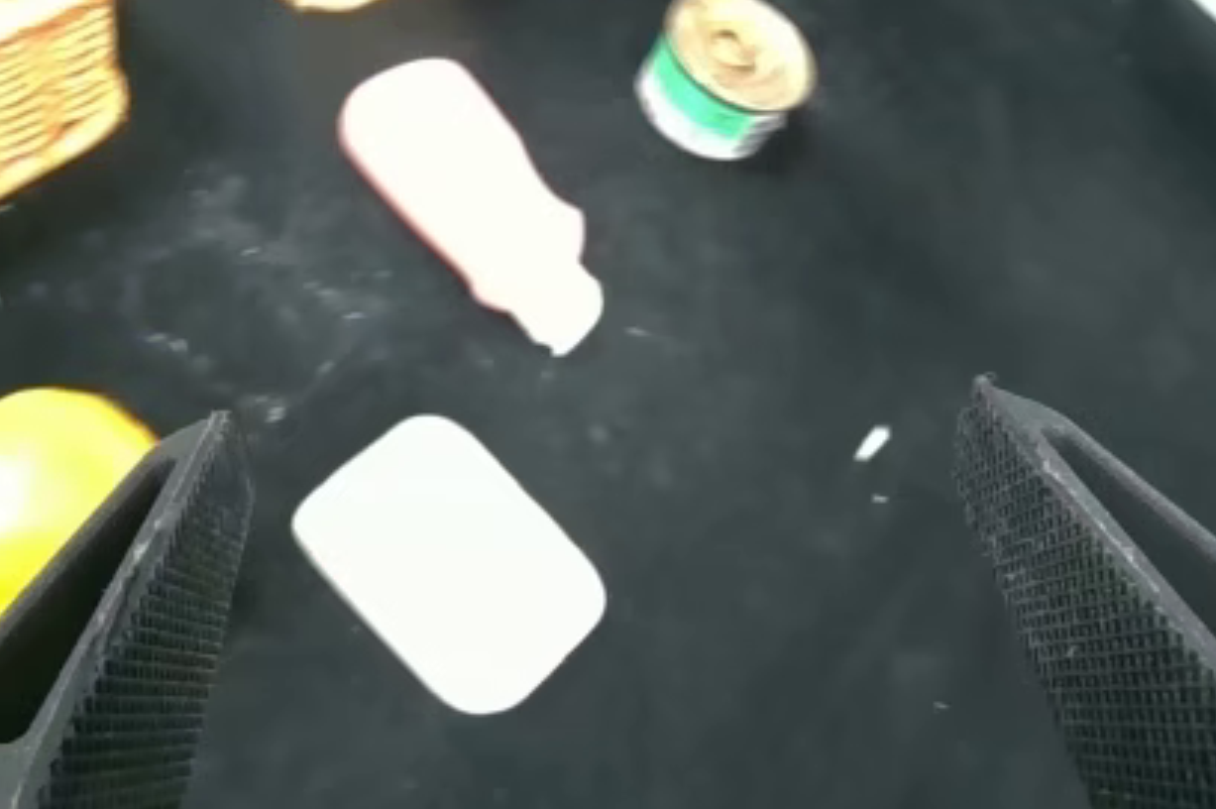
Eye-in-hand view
Question: Find the depth of the white soap bar at pixel x=465, y=575. Tell me briefly.
Answer: Looks like 0.292m.

Question: From this photo, how wide is the white soap bar at pixel x=465, y=575? Tell me briefly.
Answer: Probably around 0.088m.

